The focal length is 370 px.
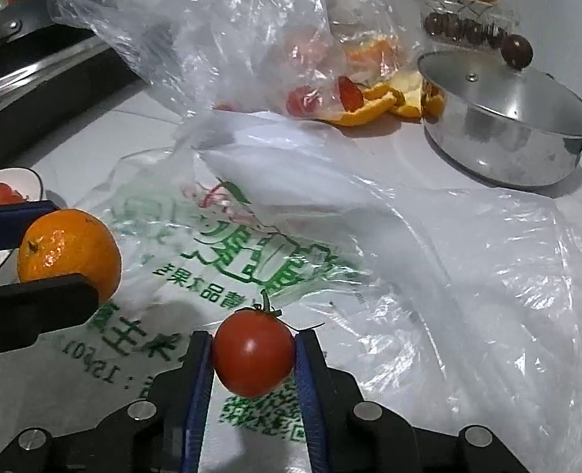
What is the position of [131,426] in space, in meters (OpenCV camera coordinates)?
(-0.034, 0.042, 0.068)

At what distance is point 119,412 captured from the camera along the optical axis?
0.235 ft

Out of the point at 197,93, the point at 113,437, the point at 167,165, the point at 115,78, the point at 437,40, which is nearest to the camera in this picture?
the point at 113,437

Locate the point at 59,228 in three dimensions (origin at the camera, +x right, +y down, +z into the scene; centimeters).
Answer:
(-7.8, -0.3, 10.8)

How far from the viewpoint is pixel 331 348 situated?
16.9cm

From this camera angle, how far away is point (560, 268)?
0.11m

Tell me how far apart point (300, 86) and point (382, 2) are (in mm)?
170

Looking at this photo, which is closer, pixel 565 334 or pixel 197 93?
pixel 565 334

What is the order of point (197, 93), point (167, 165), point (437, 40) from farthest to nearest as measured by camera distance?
point (437, 40) → point (197, 93) → point (167, 165)

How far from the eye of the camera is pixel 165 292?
198 millimetres

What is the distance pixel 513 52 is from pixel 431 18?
18.2 cm

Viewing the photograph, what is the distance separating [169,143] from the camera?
0.32 meters

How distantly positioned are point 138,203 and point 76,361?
0.341 ft

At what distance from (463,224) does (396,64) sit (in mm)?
287

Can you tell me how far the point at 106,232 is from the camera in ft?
0.40

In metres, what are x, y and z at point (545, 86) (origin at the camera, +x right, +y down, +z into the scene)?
(0.215, -0.123, 0.235)

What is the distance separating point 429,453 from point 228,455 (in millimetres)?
97

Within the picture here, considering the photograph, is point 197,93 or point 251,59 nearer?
point 251,59

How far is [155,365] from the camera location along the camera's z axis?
6.50 inches

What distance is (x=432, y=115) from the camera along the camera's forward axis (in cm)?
28.5

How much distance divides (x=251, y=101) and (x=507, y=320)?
0.26 meters

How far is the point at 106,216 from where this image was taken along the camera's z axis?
22.2 centimetres

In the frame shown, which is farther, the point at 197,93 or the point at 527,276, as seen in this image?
the point at 197,93
